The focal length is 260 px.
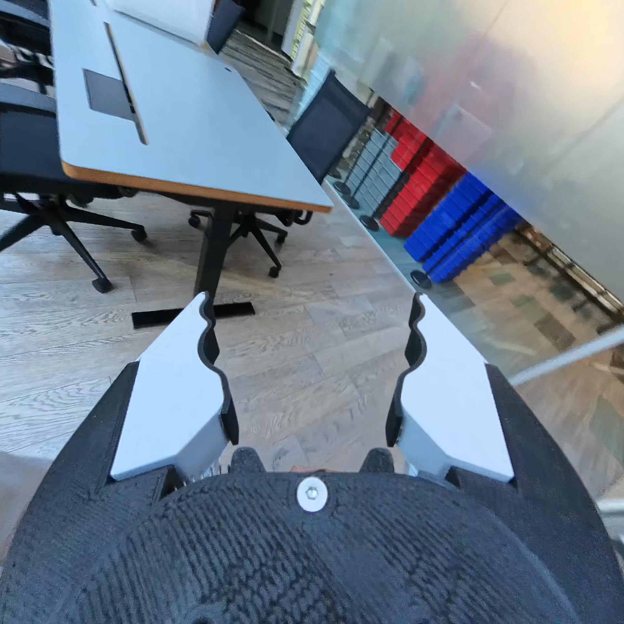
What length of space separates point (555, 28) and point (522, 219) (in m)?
1.232

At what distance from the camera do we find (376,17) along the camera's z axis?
233.9cm

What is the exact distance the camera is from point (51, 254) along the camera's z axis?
118.0cm

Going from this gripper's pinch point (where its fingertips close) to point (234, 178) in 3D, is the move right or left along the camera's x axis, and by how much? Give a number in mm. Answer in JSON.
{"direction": "left", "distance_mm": 236}

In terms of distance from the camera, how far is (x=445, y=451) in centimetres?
6.0

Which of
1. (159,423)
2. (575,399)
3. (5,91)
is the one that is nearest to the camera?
(159,423)

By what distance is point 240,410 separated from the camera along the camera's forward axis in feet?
3.728

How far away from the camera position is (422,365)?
0.276 feet

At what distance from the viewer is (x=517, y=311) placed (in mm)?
3257

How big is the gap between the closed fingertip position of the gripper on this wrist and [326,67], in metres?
3.908

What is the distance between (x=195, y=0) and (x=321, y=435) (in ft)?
7.544

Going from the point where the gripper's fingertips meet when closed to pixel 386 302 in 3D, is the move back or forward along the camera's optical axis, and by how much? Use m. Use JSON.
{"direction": "forward", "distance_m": 1.983}

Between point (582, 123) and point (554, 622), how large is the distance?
7.730 feet

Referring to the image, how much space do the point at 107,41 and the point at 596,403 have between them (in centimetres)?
453.0

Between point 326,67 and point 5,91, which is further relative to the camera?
point 326,67

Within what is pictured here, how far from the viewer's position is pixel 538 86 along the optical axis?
1597mm

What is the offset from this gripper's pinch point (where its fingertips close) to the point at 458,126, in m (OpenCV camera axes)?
(1.104, -1.381, 1.821)

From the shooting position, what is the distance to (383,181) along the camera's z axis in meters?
2.813

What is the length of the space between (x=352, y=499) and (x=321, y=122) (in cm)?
168.5

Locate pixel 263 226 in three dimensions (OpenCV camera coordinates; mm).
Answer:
(-328, -571, 1753)

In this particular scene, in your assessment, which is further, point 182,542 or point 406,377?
point 406,377

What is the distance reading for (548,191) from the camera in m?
1.632

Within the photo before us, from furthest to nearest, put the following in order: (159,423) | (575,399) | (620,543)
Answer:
(575,399) > (620,543) > (159,423)

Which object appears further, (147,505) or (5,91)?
(5,91)

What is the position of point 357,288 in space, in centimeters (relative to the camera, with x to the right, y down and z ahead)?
(35.6, -18.6, 207.1)

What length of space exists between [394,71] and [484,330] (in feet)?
8.240

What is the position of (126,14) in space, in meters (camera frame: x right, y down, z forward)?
(-0.915, -1.470, 1.292)
